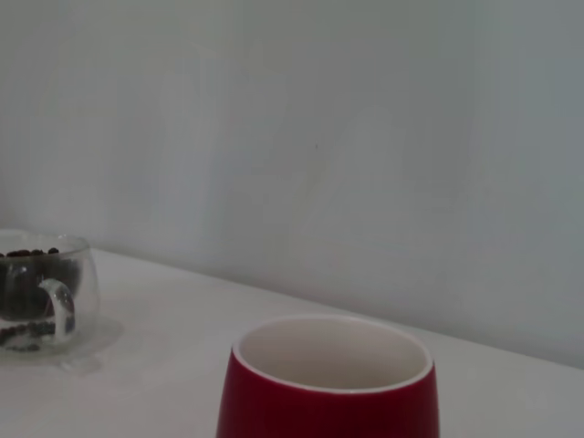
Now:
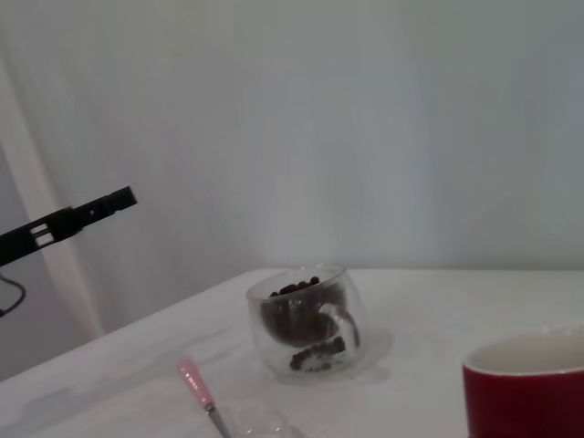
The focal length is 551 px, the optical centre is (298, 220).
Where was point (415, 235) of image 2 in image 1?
[188, 235]
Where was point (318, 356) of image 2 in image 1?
[31, 335]
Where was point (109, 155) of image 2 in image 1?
out of view
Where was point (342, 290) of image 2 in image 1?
[79, 269]
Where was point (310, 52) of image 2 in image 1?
[132, 15]
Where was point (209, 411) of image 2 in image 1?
out of view
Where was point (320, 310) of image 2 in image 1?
[40, 284]
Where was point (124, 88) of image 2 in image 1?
out of view
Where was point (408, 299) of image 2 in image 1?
[158, 296]
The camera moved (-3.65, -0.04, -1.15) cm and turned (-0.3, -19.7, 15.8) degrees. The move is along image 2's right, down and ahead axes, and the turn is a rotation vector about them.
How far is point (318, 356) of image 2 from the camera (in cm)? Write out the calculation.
In image 1: (31, 335)
Lens distortion: small
Corrected for the turn = (31, 335) rotated by (0.3, 19.7, -15.8) degrees = (273, 360)
Disparity in x = 273 - 318 = -45 px
Pixels from centre = 273 - 298 = -25 px
Depth = (focal length * move right - pixels from centre * move ahead) / disparity = (551 * (-3.65) - (-25) * (-1.15)) / (-45) = (-2011.15 - 28.75) / (-45) = -2039.9 / (-45) = 45.3 cm
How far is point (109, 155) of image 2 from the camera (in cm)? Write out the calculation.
In image 1: out of view, so can't triangulate
Estimated depth ≈ 119.7 cm
